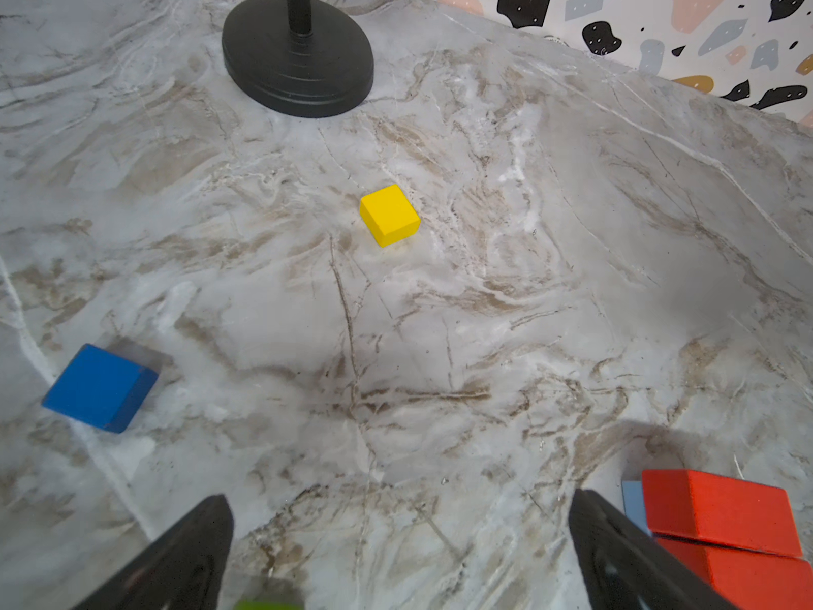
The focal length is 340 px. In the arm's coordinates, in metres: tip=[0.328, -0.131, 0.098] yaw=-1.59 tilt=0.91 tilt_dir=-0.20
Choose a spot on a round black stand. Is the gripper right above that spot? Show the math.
Round black stand: pixel (299, 57)
Spot straight below the gripper: (362, 505)
Error right in the image: about -0.060 m
Error up in the image: about 0.280 m
Image right, in the arm's axes = (cos(yaw), sin(yaw)) = (cos(-1.59), sin(-1.59)) = (-0.019, -1.000)
Image up, in the arm's axes = (-sin(yaw), cos(yaw)) = (1.000, -0.019)
Move = error right * image right + error up * image up = -0.060 * (-0.019, -1.000) + 0.280 * (1.000, -0.019) = (0.281, 0.055) m
Goal = tip + move = (0.328, -0.131) + (0.281, 0.055) = (0.609, -0.076) m
Length of the move = sqrt(0.281^2 + 0.055^2) = 0.286 m
Lined up (within 0.02 m)? 0.286 >= 0.02, so no
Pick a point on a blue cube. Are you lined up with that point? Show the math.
Blue cube: pixel (100, 387)
Spot straight below the gripper: (362, 505)
Error right in the image: about -0.123 m
Error up in the image: about 0.048 m
Image right, in the arm's axes = (cos(yaw), sin(yaw)) = (cos(-1.59), sin(-1.59)) = (-0.019, -1.000)
Image up, in the arm's axes = (-sin(yaw), cos(yaw)) = (1.000, -0.019)
Move = error right * image right + error up * image up = -0.123 * (-0.019, -1.000) + 0.048 * (1.000, -0.019) = (0.050, 0.122) m
Goal = tip + move = (0.328, -0.131) + (0.050, 0.122) = (0.378, -0.009) m
Length of the move = sqrt(0.050^2 + 0.122^2) = 0.132 m
Lined up (within 0.02 m)? 0.132 >= 0.02, so no
